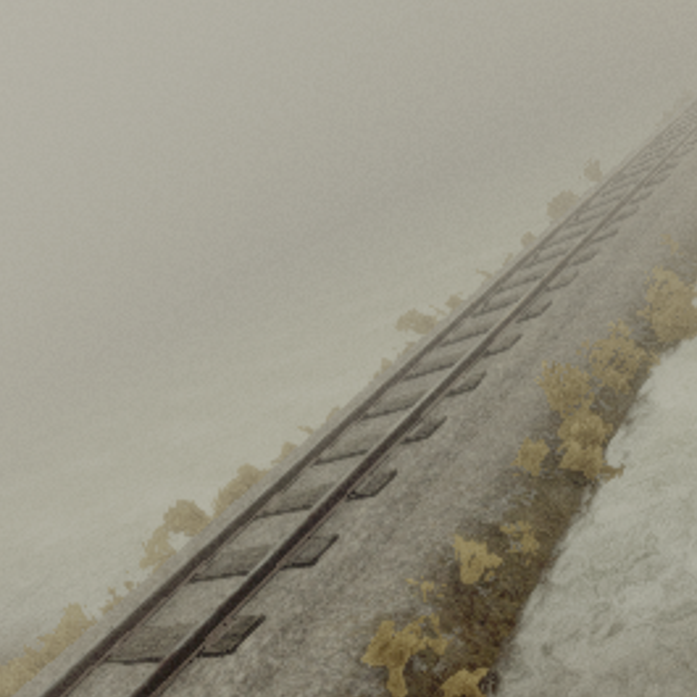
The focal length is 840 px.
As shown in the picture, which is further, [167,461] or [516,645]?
[167,461]

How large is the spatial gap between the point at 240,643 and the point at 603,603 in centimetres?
328

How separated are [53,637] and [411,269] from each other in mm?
29515

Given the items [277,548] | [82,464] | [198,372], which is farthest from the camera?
[198,372]

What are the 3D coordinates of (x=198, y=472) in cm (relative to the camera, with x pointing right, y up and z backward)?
(-351, -297, -1955)

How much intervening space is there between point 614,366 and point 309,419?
33.6ft

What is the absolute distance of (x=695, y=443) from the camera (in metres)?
9.22

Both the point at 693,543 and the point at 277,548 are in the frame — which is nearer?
the point at 693,543

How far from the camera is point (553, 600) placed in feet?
23.8

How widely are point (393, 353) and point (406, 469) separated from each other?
13.2 m

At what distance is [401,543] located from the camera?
27.4 ft

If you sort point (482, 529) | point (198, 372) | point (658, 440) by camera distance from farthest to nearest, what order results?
point (198, 372) > point (658, 440) > point (482, 529)

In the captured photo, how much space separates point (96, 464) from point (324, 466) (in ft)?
58.4

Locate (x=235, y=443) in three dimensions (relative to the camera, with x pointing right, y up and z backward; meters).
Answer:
(-2.82, -2.45, -20.89)

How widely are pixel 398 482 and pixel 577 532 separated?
2.24m

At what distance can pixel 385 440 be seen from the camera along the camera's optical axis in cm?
1061

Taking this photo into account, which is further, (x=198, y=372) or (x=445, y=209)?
(x=445, y=209)
